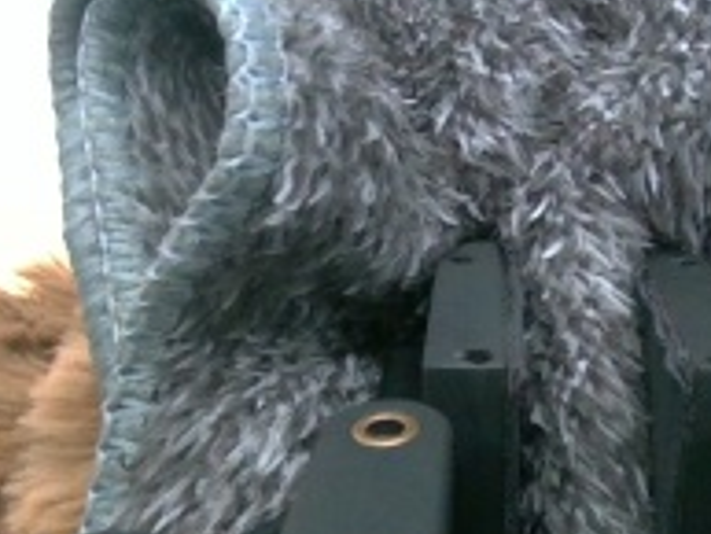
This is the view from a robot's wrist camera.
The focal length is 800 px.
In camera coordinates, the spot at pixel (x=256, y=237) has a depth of 3.9 inches.
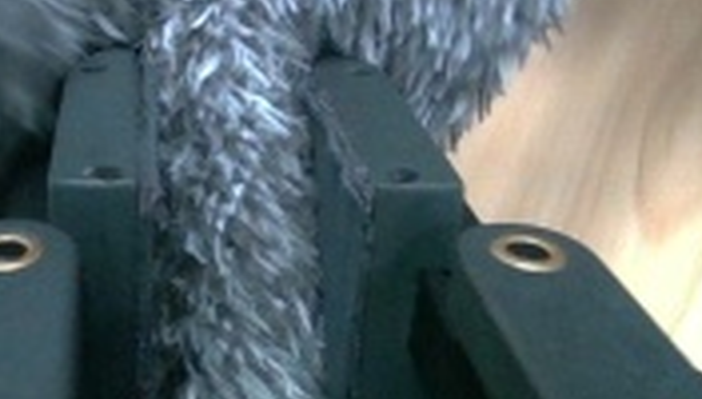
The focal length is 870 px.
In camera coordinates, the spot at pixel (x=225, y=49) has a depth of 3.9 inches.
